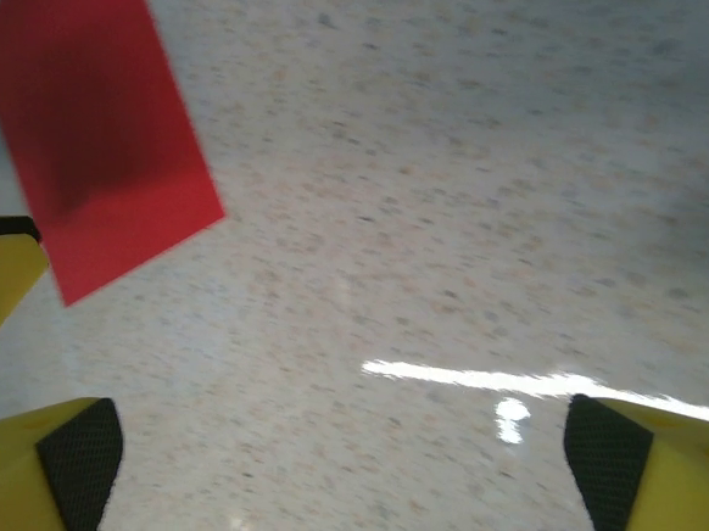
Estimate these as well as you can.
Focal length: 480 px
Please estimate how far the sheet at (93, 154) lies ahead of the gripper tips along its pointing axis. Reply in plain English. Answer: 18.8 centimetres in the pointing direction.
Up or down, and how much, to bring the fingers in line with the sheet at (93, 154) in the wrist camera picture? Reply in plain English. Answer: Shift 0.1 centimetres up to line up.
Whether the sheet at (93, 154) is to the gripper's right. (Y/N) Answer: N.
